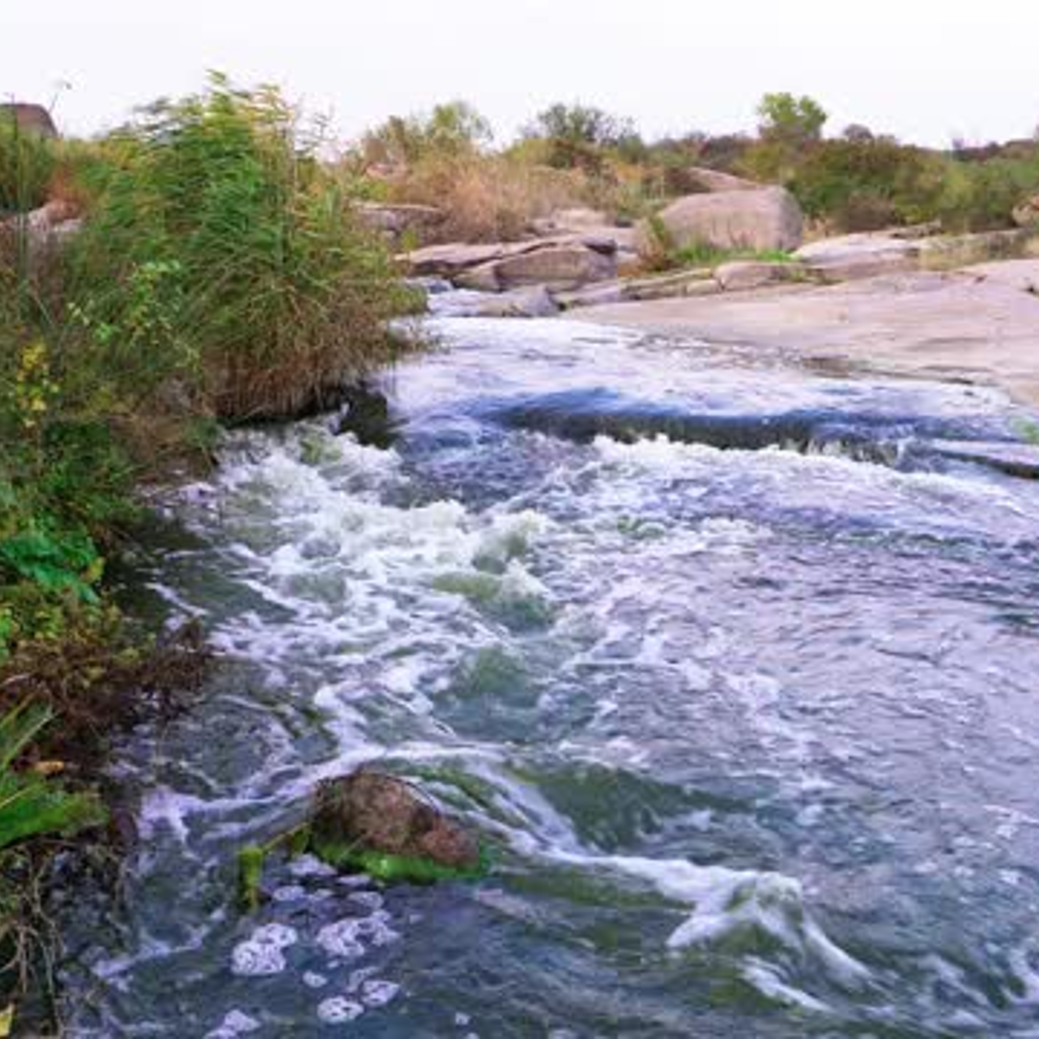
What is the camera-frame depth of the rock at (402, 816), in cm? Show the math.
Opposite edges: (307, 809), (480, 853)
Physical size parallel to the image plane: about 41.0 cm
Apparent size = sqrt((480 - 307)^2 + (853 - 809)^2) = 179 px
Focal length: about 1380 px
Distance from the camera = focal length * physical size / apparent size = 1380 * 41.0 / 179 = 316.1 cm
